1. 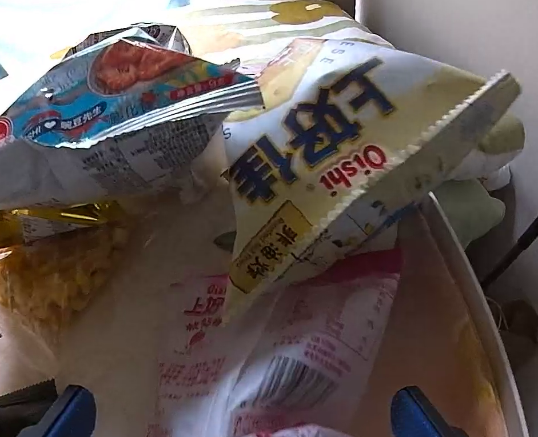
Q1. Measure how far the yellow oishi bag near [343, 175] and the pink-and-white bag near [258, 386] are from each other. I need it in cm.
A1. 6.2

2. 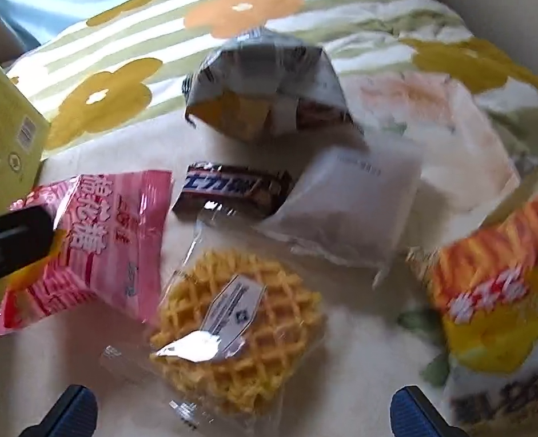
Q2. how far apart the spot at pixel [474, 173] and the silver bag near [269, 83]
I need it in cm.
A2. 15.3

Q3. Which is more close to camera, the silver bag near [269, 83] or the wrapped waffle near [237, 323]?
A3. wrapped waffle

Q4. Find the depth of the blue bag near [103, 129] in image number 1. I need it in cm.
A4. 9.4

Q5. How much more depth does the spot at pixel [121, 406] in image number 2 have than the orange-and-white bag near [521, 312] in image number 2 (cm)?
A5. 7.6

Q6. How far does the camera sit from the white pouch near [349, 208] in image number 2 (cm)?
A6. 18.6

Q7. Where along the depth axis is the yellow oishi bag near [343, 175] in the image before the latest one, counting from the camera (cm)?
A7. 9.8

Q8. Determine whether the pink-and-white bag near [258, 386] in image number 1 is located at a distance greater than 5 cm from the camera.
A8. Yes.

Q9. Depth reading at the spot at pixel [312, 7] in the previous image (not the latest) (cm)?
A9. 96.9

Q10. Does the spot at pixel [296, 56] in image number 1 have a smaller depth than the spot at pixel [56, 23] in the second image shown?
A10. Yes.

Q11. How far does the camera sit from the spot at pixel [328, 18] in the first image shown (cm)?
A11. 88.2

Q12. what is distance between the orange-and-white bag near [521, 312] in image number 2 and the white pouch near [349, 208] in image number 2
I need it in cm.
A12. 10.4

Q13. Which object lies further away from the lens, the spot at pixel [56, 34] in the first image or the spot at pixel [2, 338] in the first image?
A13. spot at pixel [56, 34] in the first image

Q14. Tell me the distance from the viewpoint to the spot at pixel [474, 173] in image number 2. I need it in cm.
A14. 22.4

